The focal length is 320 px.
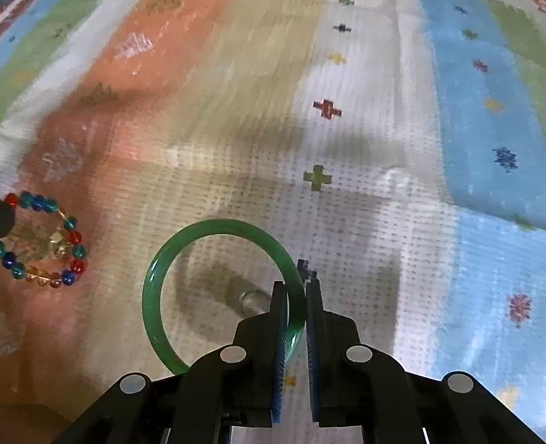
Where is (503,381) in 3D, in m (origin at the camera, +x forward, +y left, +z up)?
(0.137, -0.132, -0.095)

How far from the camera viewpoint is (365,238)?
172 mm

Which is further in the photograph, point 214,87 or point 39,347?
point 214,87

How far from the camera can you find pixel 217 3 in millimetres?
271

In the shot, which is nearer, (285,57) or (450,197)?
(450,197)

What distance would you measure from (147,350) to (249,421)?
0.364 feet

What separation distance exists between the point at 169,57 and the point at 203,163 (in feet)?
0.398

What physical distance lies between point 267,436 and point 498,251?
17.0cm

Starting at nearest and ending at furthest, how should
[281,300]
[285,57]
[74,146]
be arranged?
[281,300] < [74,146] < [285,57]

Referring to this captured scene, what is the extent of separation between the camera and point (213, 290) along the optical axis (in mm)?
168

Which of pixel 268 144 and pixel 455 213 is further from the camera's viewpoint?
pixel 268 144

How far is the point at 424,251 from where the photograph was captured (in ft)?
0.545

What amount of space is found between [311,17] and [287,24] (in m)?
0.026

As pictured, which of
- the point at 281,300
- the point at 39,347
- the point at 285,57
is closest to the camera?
the point at 281,300

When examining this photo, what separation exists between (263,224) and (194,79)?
133 millimetres

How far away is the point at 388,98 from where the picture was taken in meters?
0.213

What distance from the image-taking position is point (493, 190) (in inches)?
7.17

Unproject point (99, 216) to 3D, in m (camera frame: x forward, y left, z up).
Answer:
(0.187, 0.112, 0.003)

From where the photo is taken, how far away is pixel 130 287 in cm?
17.0

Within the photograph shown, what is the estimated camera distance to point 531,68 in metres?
0.243

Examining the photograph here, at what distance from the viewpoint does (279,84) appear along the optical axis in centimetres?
22.0

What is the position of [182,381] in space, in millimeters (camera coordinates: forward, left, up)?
(69, 23, -38)

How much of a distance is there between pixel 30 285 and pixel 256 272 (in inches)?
6.05
